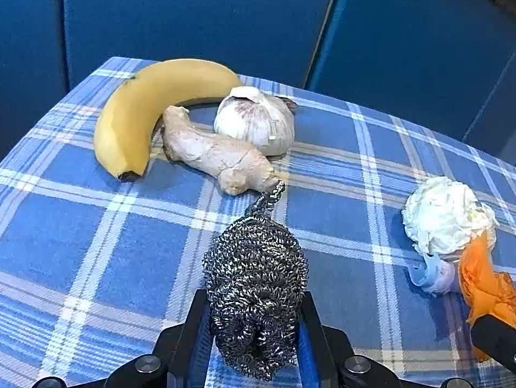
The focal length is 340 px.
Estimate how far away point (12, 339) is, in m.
0.112
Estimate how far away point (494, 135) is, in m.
0.729
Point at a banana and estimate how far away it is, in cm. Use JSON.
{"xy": [139, 108], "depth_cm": 19.4}
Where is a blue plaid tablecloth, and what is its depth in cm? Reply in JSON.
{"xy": [47, 255], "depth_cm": 14.5}
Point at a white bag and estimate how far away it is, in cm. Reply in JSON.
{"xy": [446, 214], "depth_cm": 16.5}
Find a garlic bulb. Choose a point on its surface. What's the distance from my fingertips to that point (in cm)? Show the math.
Where the fingertips would meet: at (255, 300), depth ≈ 13.1 cm
Garlic bulb: at (256, 119), depth ≈ 20.6 cm
Forward = object depth - fingertip depth = 20.6 - 13.1 = 7.5 cm
Right of the fingertips ≈ 0.0 cm
Down from the fingertips ≈ -9.3 cm
Straight-line distance = √(forward² + right² + down²) = √(7.5² + 0.0² + (-9.3)²) = 11.9 cm
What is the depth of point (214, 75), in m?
0.241
